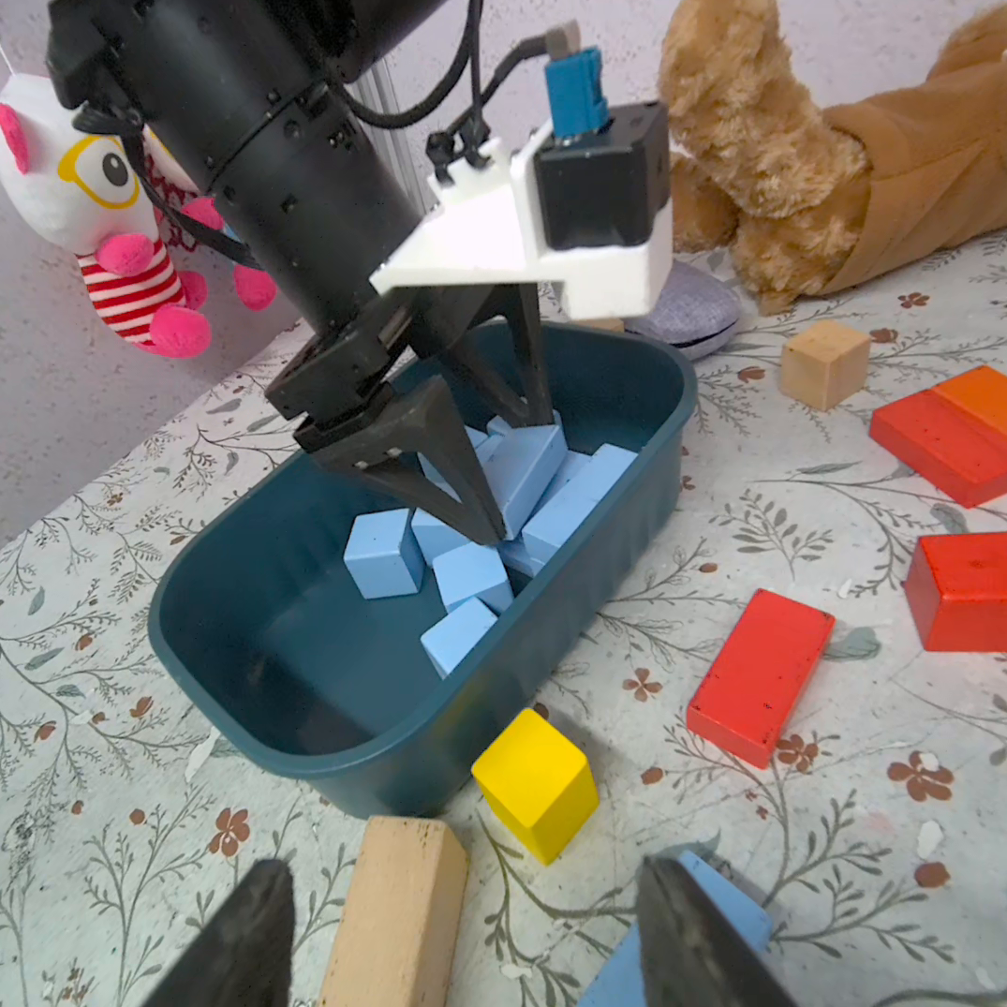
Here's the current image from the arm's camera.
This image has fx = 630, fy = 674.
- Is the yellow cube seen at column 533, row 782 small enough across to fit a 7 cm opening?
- Yes.
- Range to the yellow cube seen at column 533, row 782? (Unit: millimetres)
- 207 mm.
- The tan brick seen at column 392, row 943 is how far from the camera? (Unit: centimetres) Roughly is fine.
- 19 cm.
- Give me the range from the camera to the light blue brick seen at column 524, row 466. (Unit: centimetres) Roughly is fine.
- 28 cm.
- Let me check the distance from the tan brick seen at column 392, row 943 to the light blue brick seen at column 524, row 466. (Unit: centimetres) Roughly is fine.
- 18 cm.
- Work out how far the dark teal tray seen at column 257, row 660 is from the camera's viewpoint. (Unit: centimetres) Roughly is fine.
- 31 cm.
